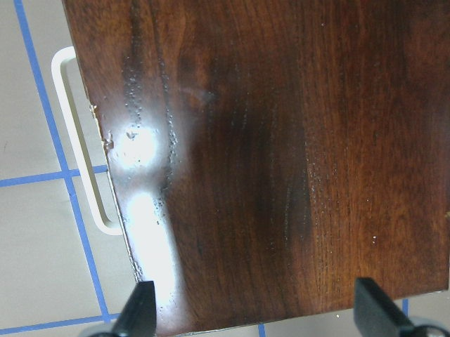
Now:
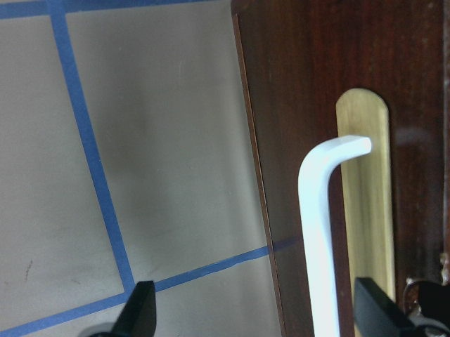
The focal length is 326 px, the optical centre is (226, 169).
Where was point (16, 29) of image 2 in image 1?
out of view
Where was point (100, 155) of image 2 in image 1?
[43, 78]
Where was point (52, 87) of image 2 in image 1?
[15, 34]
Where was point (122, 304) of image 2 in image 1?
[60, 179]
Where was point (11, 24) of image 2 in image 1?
out of view
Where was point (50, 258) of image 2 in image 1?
[17, 140]
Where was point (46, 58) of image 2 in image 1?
[11, 17]
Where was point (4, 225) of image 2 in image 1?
out of view
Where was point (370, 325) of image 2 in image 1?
on the gripper
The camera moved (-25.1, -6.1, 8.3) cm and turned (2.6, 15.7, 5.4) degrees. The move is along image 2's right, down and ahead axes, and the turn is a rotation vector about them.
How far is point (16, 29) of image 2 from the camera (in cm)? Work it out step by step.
Same point in image 1: out of view, so can't triangulate
Depth by eye: about 22.8 cm
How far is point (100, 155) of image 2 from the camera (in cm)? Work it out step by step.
Same point in image 1: (43, 78)
Lens distortion: small
Without the rotation = (43, 78) rotated by (-2.6, -15.7, -5.4) degrees = (-106, 101)
Parallax in x = -106 - 100 = -206 px
Pixels from centre = -106 - 226 = -332 px
Depth = (focal length * move right - pixels from centre * move ahead) / parallax = (326 * (-25.1) - (-332) * 8.3) / (-206) = (-8182.6 - (-2755.6)) / (-206) = -5427 / (-206) = 26.3 cm
